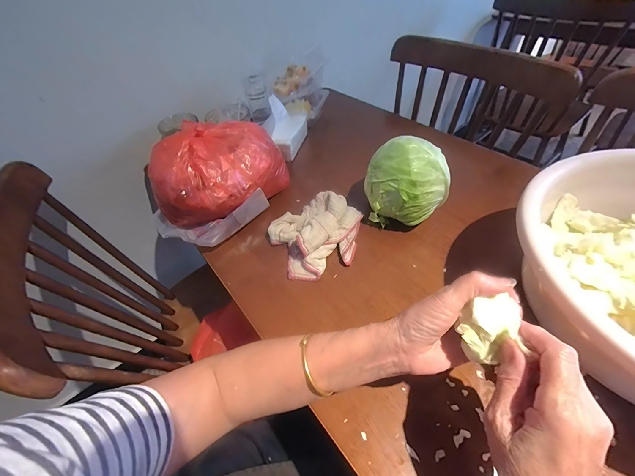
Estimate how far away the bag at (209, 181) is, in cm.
48.7
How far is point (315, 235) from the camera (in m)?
0.430
